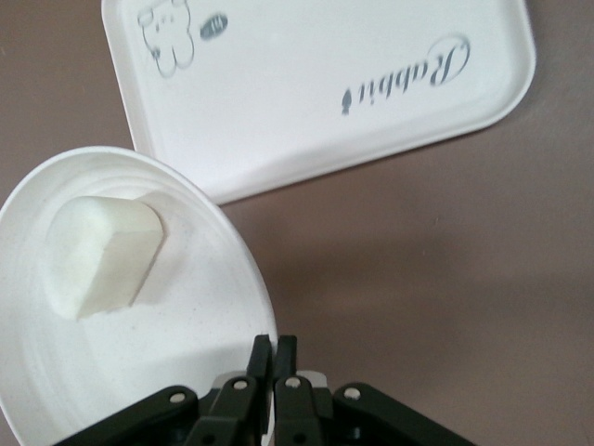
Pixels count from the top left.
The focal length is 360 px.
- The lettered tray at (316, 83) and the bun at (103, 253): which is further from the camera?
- The lettered tray
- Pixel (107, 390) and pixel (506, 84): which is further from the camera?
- Pixel (107, 390)
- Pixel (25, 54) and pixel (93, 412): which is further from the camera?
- Pixel (25, 54)
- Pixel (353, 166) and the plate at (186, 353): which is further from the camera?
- Pixel (353, 166)
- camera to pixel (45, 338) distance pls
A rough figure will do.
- 0.25 metres
